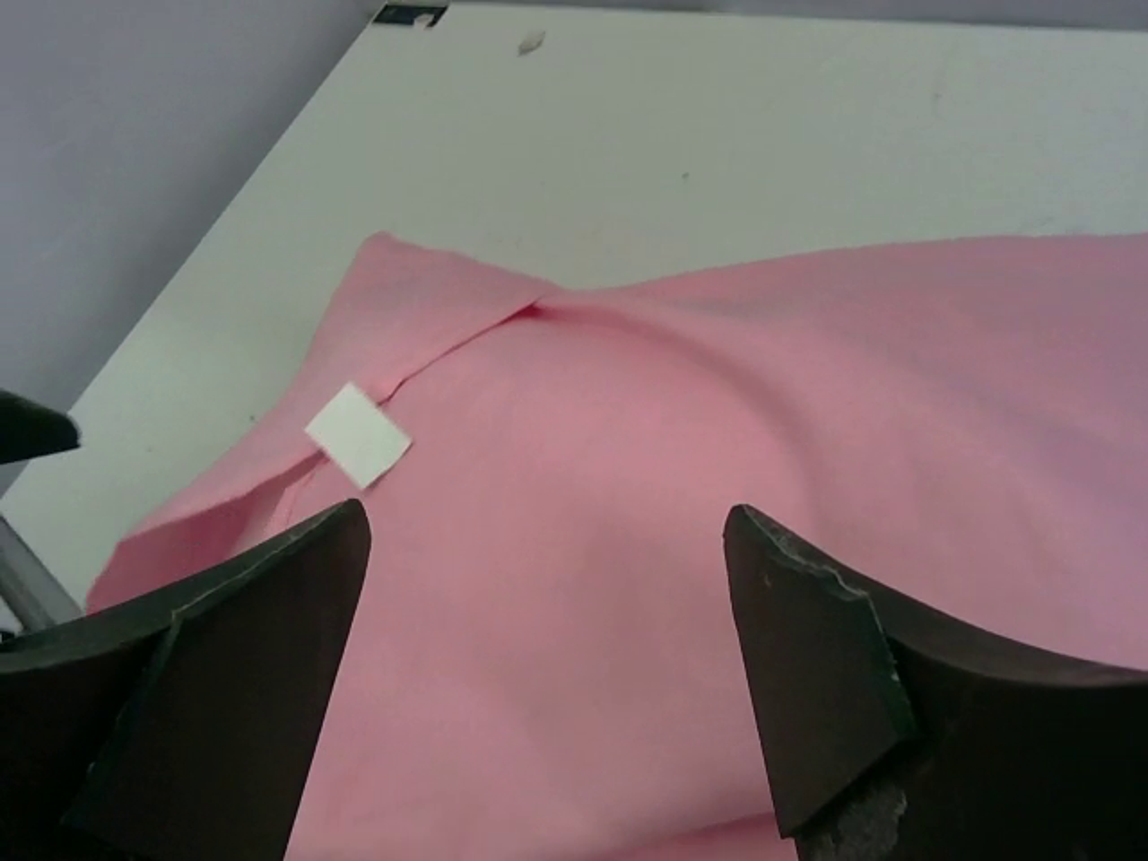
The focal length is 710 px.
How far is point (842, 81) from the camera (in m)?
0.51
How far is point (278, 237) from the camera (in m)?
0.70
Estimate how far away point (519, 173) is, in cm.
60.2
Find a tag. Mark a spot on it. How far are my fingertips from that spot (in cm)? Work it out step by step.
Where the fingertips would meet: at (544, 519), depth ≈ 14.9 cm
Tag: at (359, 436), depth ≈ 30.1 cm
Ahead = object depth − fingertip depth = 30.1 − 14.9 = 15.2 cm
Right of the fingertips ≈ -8.6 cm
Down from the fingertips ≈ -1.9 cm
Total distance = √(ahead² + right² + down²) = √(15.2² + (-8.6)² + (-1.9)²) = 17.6 cm
